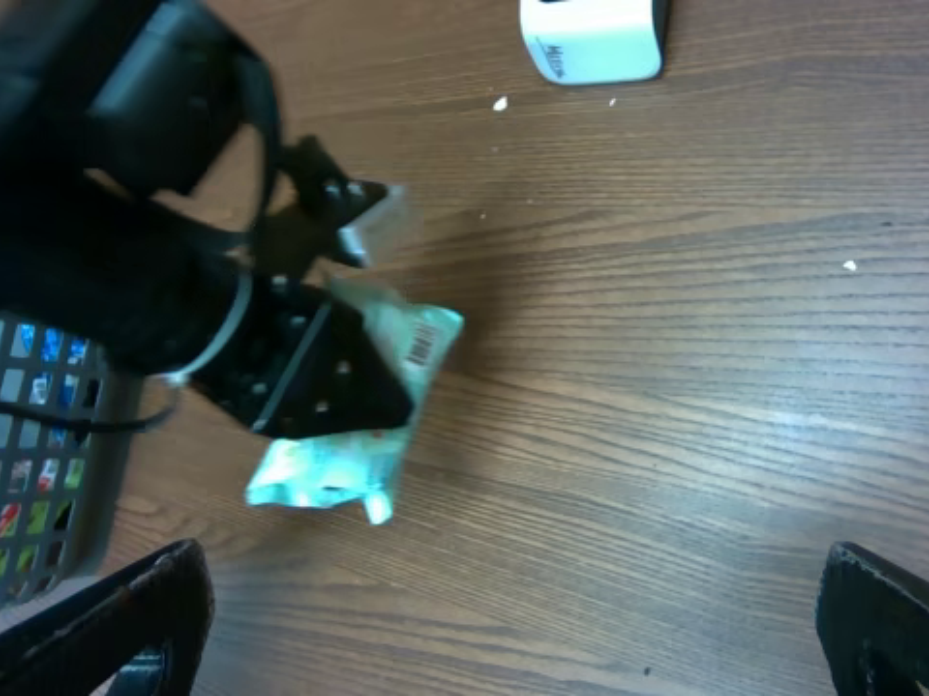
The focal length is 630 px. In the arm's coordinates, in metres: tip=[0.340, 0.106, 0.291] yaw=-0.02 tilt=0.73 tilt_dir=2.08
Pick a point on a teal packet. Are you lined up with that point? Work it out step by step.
Teal packet: pixel (333, 470)
Going straight down, the gripper lands at: (727, 493)
Offset right in the picture ≈ -0.203 m
Offset up in the picture ≈ 0.011 m
Picture right, in the arm's axes = (cos(yaw), sin(yaw)) = (cos(-0.02), sin(-0.02)) = (1.000, -0.020)
Picture up, in the arm's axes = (-sin(yaw), cos(yaw)) = (0.020, 1.000)
Move = offset right * picture right + offset up * picture up = -0.203 * (1.000, -0.020) + 0.011 * (0.020, 1.000) = (-0.203, 0.015) m
New position = tip + move = (0.340, 0.106) + (-0.203, 0.015) = (0.137, 0.121) m
Length of the move = sqrt((-0.203)^2 + 0.015^2) = 0.204 m
Lined up (within 0.02 m)? 0.204 >= 0.02, so no
